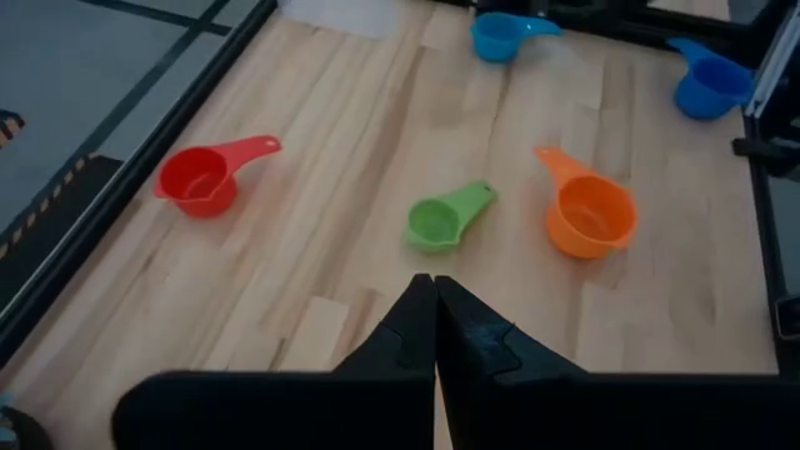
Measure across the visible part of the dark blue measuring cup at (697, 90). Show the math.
Physical size ≈ 9.1 cm
Endpoints: (685, 114), (717, 53)
Apparent size = √((717 − 685)² + (114 − 53)²) = 69 px
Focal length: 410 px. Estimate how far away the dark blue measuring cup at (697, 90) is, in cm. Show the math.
Distance from the camera = focal length × physical size / apparent size = 410 × 9.1 / 69 = 54.1 cm
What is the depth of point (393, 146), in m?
0.523
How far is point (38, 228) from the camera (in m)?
1.372
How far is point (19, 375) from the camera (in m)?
0.379
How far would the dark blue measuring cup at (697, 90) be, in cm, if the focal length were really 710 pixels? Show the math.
Distance from the camera = focal length × physical size / apparent size = 710 × 9.1 / 69 = 93.6 cm
